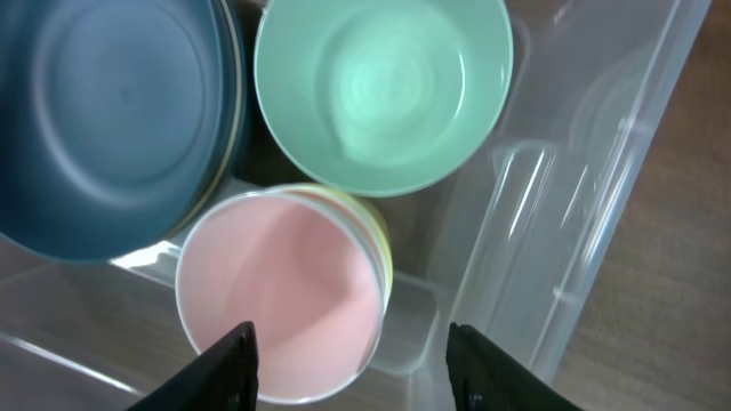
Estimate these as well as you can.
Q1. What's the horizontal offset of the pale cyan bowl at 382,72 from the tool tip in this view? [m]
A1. It comes to 0.011 metres right.

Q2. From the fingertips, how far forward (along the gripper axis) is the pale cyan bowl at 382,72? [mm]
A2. 159 millimetres or so.

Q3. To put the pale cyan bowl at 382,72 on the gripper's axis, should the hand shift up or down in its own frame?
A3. Move up.

